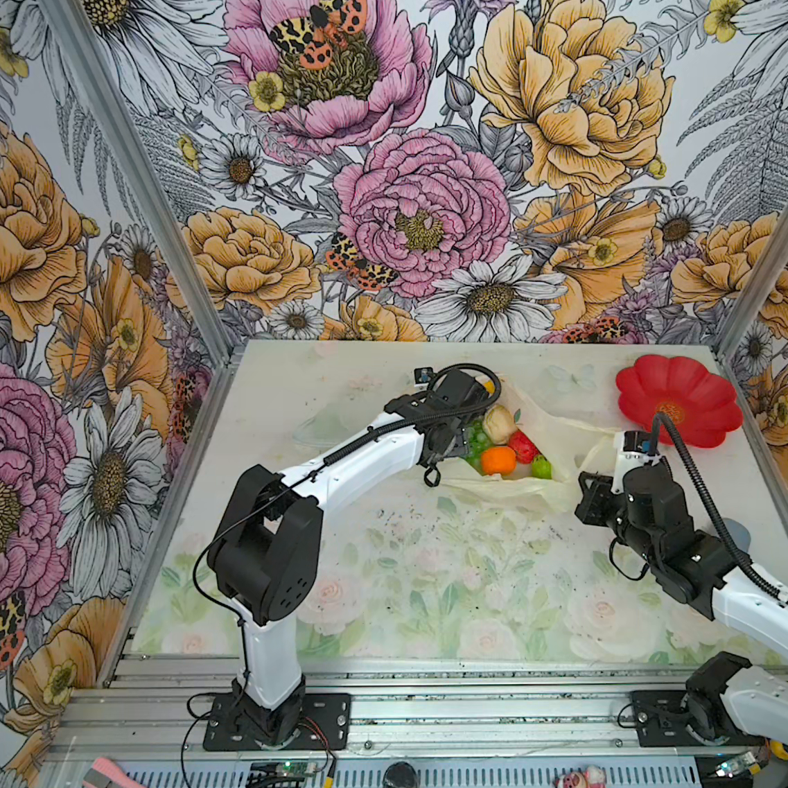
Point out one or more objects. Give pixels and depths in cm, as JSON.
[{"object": "red flower-shaped plate", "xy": [699, 405], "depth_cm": 113.7}]
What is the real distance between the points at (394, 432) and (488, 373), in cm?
24.0
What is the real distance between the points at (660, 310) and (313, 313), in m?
0.798
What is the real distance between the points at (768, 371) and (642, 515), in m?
0.687
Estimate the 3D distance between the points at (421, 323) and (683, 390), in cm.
60.4
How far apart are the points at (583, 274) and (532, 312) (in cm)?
14.3
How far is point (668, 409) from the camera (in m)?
1.126
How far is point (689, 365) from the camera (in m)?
1.154
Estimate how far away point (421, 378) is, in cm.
84.1
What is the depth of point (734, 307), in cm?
119.5
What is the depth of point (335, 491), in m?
0.527
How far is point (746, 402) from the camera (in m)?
1.203
